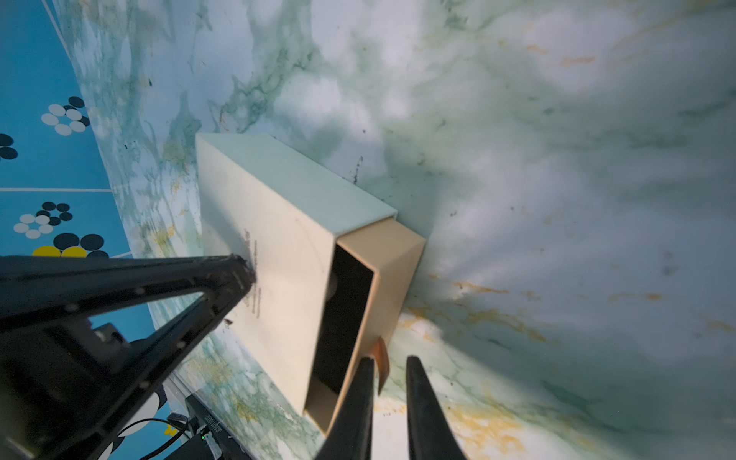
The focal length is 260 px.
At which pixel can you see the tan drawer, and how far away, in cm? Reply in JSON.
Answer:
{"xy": [395, 263], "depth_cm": 8.5}

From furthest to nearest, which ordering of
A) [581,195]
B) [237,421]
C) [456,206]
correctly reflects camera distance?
[237,421], [456,206], [581,195]

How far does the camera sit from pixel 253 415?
265 mm

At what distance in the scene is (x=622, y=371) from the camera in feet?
0.239

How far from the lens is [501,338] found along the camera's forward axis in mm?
92

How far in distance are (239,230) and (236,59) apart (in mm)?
100

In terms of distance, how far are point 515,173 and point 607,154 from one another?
0.070 ft

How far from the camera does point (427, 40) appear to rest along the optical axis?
3.35 inches

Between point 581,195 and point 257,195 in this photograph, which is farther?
point 257,195

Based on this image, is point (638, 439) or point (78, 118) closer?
point (638, 439)

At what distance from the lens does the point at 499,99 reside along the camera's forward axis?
0.252ft

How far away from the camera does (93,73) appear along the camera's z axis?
345 mm

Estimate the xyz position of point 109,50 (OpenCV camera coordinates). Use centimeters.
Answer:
(-30.4, -18.1, 28.5)

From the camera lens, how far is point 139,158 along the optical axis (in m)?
0.301

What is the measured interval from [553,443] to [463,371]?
0.034 meters

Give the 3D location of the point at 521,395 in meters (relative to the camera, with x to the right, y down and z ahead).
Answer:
(0.049, 0.057, 0.092)

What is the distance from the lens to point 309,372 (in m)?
0.107

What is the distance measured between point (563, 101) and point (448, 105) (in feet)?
0.105
